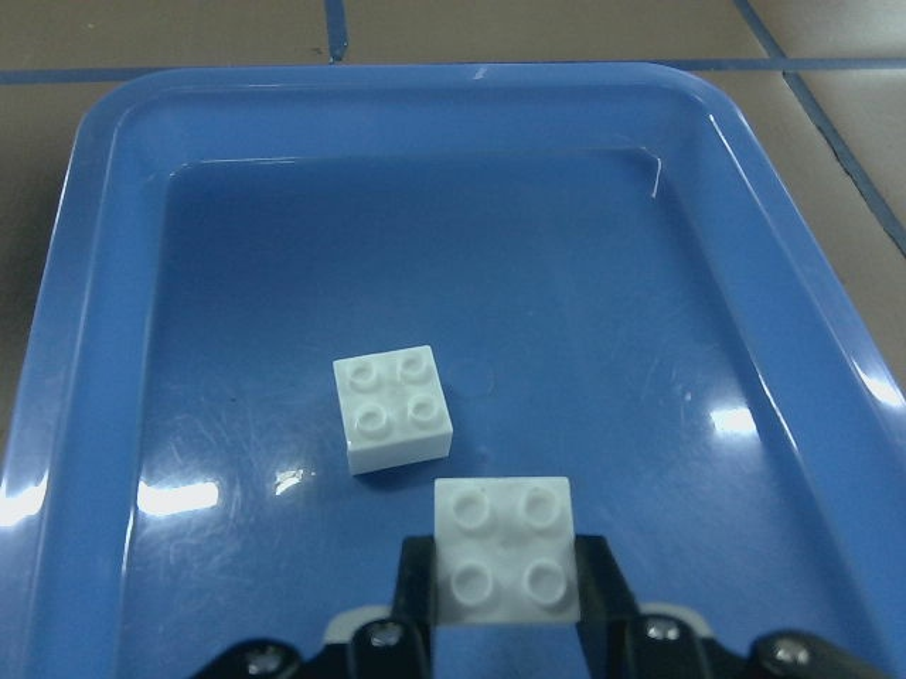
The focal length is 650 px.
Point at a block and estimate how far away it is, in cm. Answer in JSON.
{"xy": [398, 423], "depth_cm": 19.7}
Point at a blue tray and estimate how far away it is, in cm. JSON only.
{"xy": [620, 290], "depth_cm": 25.8}
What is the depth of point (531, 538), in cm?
14.5
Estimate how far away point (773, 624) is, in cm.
19.3
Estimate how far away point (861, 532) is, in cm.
20.2
